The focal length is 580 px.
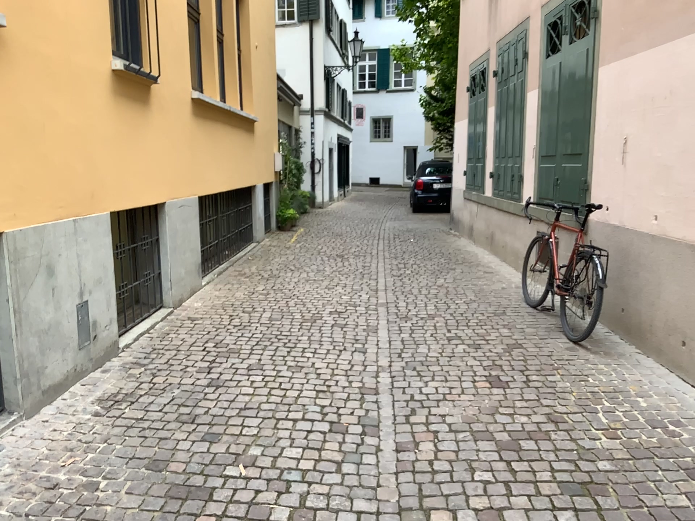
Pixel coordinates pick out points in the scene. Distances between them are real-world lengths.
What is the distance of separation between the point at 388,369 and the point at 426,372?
0.27 metres

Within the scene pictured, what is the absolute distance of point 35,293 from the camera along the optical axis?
3258 millimetres

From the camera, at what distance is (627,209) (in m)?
4.44

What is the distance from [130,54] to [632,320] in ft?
14.0

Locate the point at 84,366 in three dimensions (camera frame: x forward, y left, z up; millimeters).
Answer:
(3787, 1673, -686)

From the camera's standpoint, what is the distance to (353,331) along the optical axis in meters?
4.95

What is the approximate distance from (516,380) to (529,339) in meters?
0.92

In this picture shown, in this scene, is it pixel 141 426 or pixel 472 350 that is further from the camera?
pixel 472 350

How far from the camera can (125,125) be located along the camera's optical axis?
4379 mm

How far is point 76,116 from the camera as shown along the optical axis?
3.66 m

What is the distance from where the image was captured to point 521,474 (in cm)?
270

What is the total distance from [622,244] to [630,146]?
0.75m

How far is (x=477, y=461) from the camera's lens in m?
2.84

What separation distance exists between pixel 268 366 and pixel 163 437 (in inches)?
45.6

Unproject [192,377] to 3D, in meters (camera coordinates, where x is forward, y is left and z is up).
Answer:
(3.87, 0.99, -0.77)

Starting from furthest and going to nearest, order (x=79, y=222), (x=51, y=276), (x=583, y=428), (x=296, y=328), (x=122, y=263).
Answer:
(x=296, y=328) → (x=122, y=263) → (x=79, y=222) → (x=51, y=276) → (x=583, y=428)

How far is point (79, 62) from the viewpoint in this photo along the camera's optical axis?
368 centimetres

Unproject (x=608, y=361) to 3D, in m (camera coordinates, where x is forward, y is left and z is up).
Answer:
(4.10, -1.87, -0.70)

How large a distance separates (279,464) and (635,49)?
381 cm

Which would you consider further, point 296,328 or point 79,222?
point 296,328

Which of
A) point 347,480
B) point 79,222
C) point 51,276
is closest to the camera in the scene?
point 347,480

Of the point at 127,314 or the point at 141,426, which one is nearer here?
the point at 141,426

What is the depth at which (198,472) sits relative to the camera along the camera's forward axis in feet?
8.93
